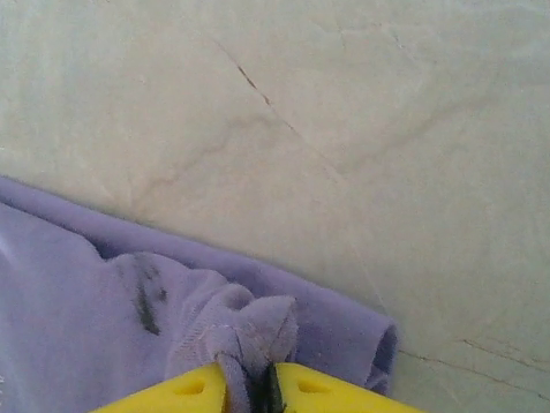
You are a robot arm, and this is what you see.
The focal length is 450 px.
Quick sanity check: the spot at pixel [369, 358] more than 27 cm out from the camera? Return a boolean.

false

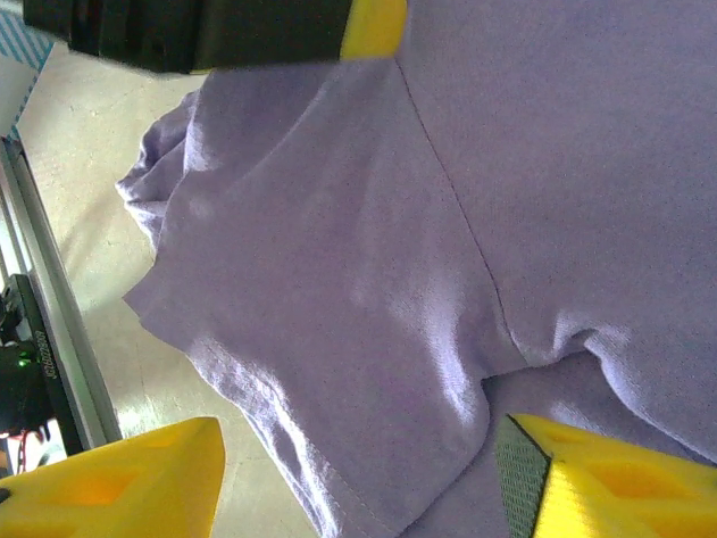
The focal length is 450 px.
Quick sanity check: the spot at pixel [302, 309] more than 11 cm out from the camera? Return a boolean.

true

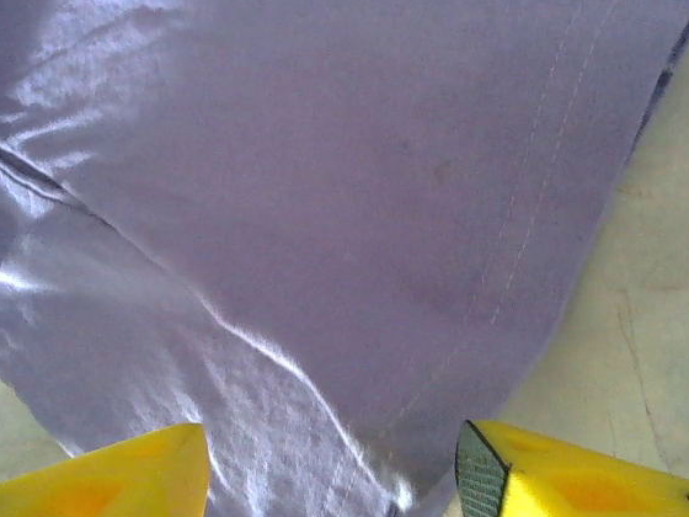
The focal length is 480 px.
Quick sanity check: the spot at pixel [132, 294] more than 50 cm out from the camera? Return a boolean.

false

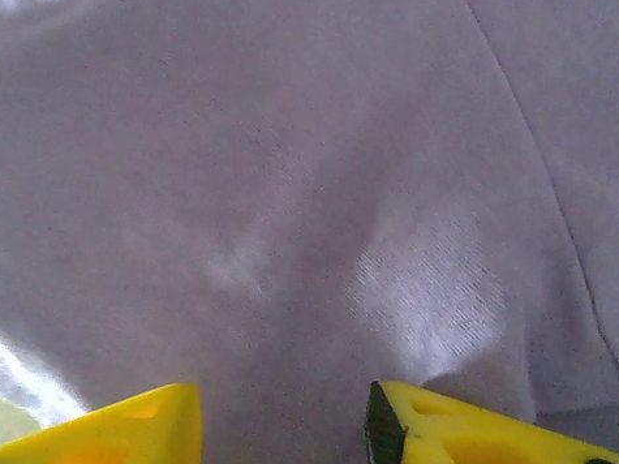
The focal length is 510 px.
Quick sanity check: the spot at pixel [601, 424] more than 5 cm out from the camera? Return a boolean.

true

